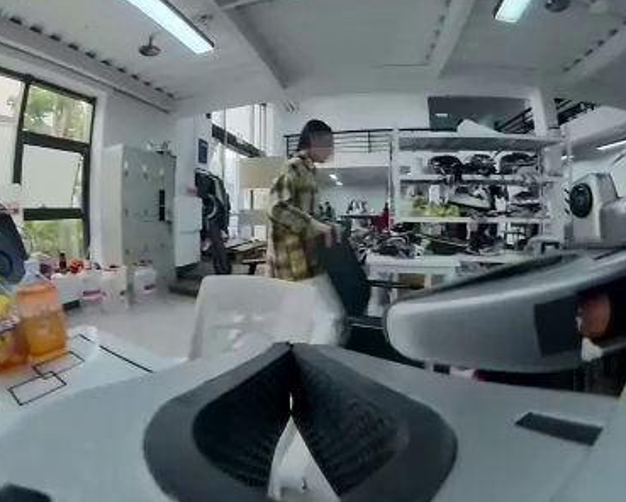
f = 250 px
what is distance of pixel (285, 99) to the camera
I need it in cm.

Maybe 311 centimeters.

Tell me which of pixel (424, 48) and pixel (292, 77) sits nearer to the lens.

Pixel (424, 48), by the look of it.

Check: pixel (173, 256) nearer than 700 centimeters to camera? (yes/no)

Yes

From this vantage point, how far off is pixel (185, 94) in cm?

Around 321 centimeters.

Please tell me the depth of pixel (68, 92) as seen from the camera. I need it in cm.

I'd estimate 191 centimeters.

